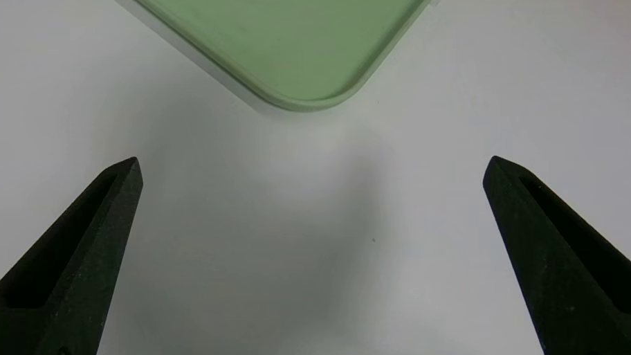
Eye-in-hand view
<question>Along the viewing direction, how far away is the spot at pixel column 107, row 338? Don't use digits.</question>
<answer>Seventeen centimetres</answer>
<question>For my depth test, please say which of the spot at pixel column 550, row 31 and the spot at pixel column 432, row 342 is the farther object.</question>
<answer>The spot at pixel column 550, row 31</answer>
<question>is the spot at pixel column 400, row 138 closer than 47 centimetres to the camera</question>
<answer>Yes</answer>
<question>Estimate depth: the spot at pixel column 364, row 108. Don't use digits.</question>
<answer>Twenty-two centimetres</answer>
